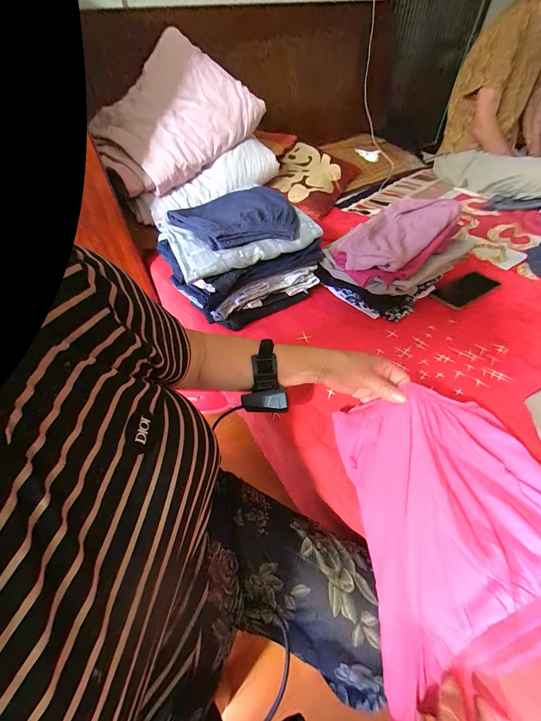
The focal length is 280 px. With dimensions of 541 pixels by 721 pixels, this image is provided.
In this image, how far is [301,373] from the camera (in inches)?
16.44

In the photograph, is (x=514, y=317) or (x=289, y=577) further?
(x=514, y=317)

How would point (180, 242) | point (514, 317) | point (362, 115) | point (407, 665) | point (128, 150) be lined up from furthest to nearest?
point (362, 115), point (128, 150), point (514, 317), point (180, 242), point (407, 665)

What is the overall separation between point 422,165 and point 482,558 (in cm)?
157.0

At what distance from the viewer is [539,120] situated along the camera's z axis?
1453 millimetres

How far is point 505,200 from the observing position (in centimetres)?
103.1

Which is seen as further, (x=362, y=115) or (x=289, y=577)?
(x=362, y=115)

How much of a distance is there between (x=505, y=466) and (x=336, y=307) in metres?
0.421

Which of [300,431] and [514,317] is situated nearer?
[300,431]

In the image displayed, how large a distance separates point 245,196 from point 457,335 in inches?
20.85

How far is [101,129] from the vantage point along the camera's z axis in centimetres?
80.7

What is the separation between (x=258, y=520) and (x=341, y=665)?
172 millimetres

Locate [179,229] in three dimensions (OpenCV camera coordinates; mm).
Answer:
(-183, -263, 552)

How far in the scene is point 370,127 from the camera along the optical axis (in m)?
1.322

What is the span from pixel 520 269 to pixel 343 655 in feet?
3.040

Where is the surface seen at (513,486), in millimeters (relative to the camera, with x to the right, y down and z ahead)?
(319, 166, 378)

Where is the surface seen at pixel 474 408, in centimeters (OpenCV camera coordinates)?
(30.9, 7.2, 43.3)

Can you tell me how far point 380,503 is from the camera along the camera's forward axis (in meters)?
0.354

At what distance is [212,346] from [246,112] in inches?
33.85

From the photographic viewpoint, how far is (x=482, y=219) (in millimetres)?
984

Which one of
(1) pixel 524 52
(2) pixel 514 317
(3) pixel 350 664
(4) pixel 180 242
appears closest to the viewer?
(3) pixel 350 664

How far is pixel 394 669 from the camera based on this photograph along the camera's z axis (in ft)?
0.910

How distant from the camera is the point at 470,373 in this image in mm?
524
